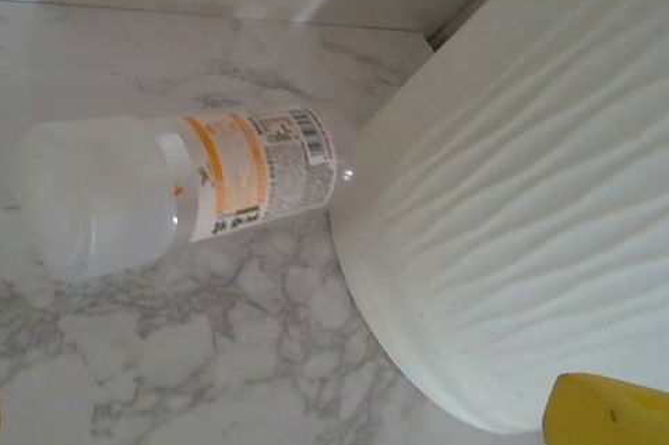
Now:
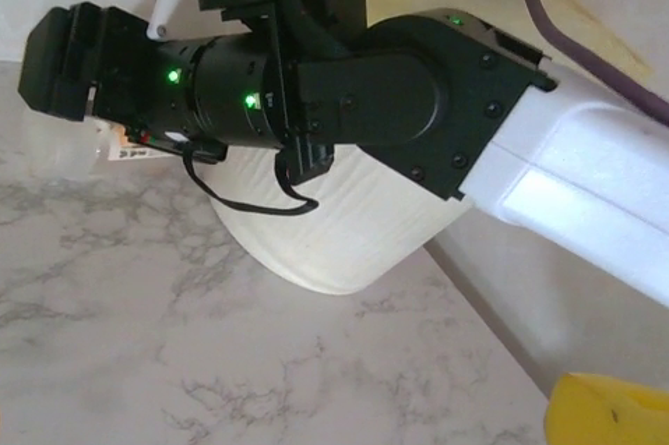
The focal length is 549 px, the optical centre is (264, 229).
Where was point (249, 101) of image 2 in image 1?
out of view
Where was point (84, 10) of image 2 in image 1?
moved
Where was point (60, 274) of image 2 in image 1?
out of view
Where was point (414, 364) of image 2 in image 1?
out of view
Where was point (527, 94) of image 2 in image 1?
moved
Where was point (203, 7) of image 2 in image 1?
out of view
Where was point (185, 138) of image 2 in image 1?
moved
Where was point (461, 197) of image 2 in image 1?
moved
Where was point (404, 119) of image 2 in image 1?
moved
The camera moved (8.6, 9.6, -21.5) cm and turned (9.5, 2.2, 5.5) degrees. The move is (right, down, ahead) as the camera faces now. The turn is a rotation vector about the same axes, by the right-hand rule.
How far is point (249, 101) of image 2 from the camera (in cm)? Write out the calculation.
Match in image 1: out of view, so can't triangulate
Depth by eye ≈ 23.9 cm
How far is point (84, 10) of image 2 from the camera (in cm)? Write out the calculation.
Match in image 1: it moved, so can't triangulate
Depth by eye ≈ 29.1 cm
